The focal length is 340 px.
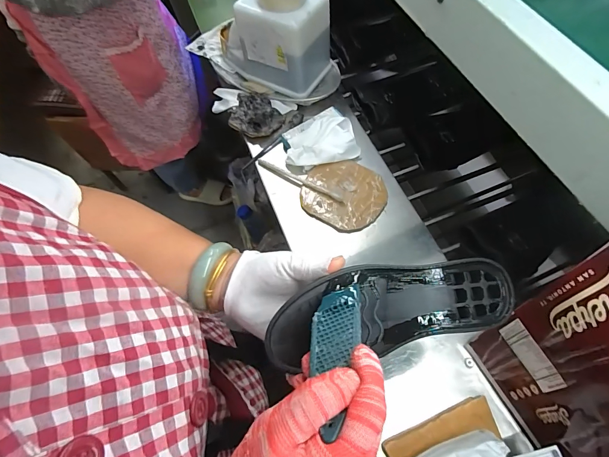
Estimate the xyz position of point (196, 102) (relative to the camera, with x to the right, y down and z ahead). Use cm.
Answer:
(-34.0, -40.3, 113.0)

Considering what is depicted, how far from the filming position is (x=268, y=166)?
69.4 centimetres

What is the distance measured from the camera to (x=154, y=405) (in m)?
0.24

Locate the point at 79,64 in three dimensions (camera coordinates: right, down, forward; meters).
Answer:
(-0.516, -0.380, 0.838)

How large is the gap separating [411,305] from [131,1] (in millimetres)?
969

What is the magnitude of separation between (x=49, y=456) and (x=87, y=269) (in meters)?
0.10

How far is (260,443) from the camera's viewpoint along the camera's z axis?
19.5 cm

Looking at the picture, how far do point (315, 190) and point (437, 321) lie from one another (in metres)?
0.40

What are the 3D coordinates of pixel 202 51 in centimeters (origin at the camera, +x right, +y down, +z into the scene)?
(-23.6, -41.5, 82.6)

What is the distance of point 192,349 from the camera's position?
0.28m

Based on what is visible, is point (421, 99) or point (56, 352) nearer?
point (56, 352)

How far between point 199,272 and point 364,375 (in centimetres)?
19.4

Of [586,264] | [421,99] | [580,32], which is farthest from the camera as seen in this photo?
[421,99]

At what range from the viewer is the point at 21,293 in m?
0.20

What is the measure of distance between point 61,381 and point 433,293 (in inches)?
10.32

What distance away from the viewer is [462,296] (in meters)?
0.29

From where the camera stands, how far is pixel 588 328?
0.986 ft

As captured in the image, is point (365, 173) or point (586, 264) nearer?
point (586, 264)

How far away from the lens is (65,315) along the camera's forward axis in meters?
0.21

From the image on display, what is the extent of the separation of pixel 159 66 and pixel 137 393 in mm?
978

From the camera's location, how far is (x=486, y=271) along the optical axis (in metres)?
0.29

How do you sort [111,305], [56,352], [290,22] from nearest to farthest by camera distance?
1. [56,352]
2. [111,305]
3. [290,22]

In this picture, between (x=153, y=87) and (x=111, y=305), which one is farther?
(x=153, y=87)
